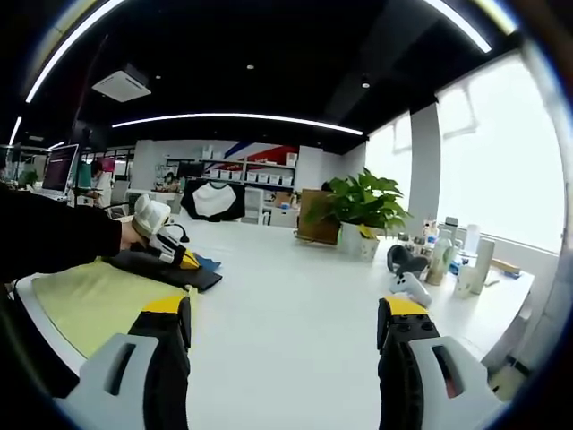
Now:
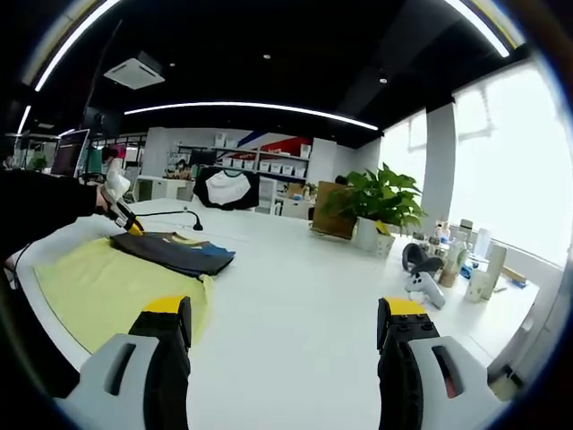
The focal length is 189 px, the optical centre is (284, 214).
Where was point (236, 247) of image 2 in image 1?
[223, 258]
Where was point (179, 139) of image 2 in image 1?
[167, 151]
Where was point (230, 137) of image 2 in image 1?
[217, 148]
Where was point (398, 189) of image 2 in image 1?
[381, 192]
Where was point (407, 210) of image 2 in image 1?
[391, 212]
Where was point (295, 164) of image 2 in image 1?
[281, 173]
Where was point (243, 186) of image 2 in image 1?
[228, 197]
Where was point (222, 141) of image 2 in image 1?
[209, 152]
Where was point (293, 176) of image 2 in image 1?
[280, 184]
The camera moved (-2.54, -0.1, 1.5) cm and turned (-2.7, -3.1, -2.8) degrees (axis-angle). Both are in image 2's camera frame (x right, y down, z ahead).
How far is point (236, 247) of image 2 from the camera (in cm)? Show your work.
In image 1: (223, 258)
Lens distortion: small
Corrected for the turn = (223, 258) rotated by (2.7, 3.1, 2.8) degrees = (233, 245)
Shift in x = 233 - 236 = -3 px, too small to triangulate
Estimated depth ≈ 53.3 cm
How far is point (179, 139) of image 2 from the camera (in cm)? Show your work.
In image 1: (167, 151)
Lens distortion: too large to triangulate
Estimated depth ≈ 512.8 cm
